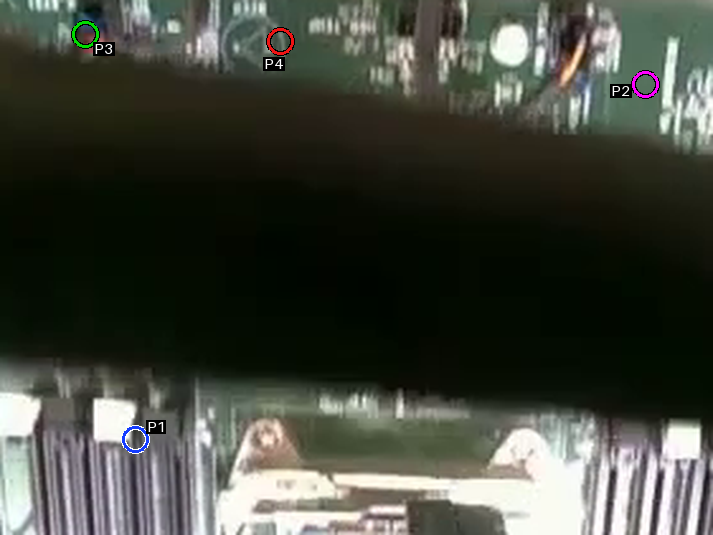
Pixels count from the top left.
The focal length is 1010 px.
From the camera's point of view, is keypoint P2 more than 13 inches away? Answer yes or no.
No
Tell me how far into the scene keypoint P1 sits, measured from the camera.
~8.7 inches
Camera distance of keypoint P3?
~7.5 inches
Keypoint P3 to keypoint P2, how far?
~4.3 inches
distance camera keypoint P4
~7.6 inches
